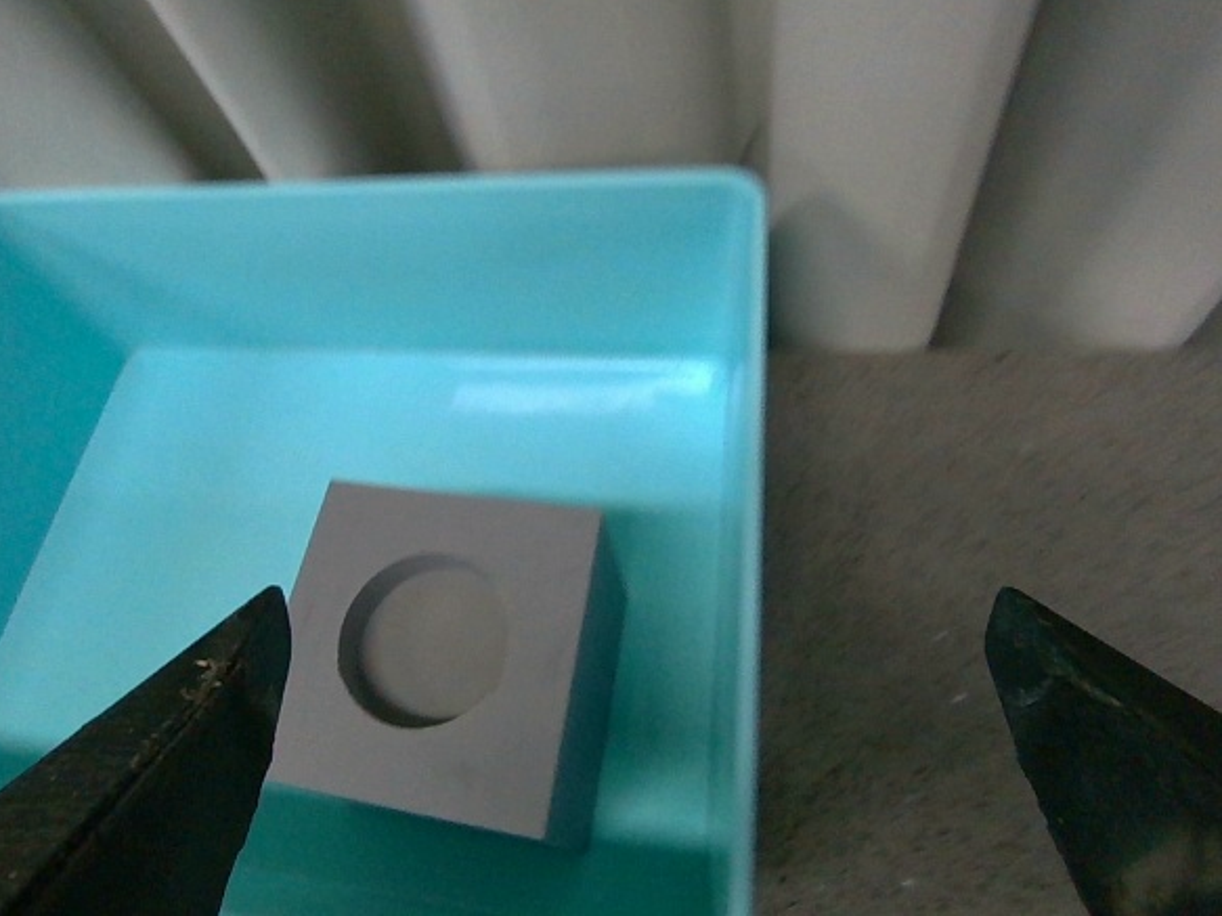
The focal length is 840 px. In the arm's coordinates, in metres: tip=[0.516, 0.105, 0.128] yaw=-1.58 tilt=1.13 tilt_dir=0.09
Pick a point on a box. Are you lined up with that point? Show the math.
Box: at (135, 376)
Where the gripper would land, going straight down: (705, 846)
Offset right in the picture: about -0.261 m
Offset up in the picture: about 0.214 m
Picture right, in the arm's axes = (cos(yaw), sin(yaw)) = (cos(-1.58), sin(-1.58)) = (-0.009, -1.000)
Picture up, in the arm's axes = (-sin(yaw), cos(yaw)) = (1.000, -0.009)
Move = offset right * picture right + offset up * picture up = -0.261 * (-0.009, -1.000) + 0.214 * (1.000, -0.009) = (0.216, 0.259) m
Goal = tip + move = (0.516, 0.105) + (0.216, 0.259) = (0.732, 0.364) m
Length of the move = sqrt(0.216^2 + 0.259^2) = 0.337 m
Lined up (within 0.02 m)? 0.337 >= 0.02, so no
